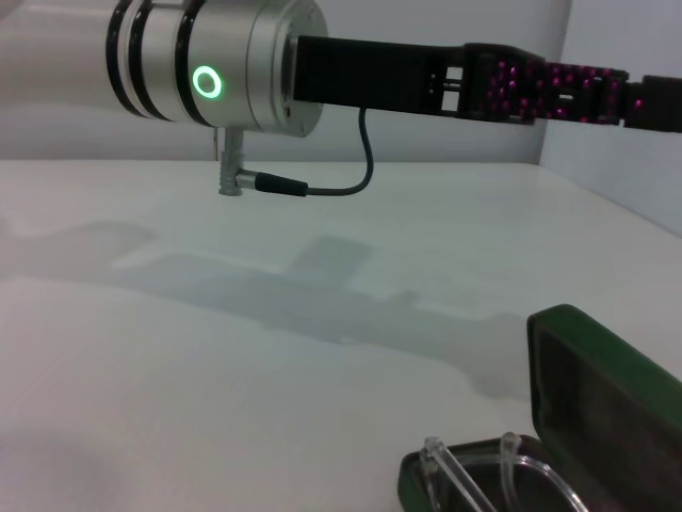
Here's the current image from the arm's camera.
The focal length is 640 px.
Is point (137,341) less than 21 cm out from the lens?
nope
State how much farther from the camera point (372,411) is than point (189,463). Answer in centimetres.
4.6
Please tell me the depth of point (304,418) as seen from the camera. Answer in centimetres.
29.3
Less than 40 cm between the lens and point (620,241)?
nope
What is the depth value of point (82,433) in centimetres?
26.9
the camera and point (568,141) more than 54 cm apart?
yep
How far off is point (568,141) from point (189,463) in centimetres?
60.1
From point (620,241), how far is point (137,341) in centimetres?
42.7
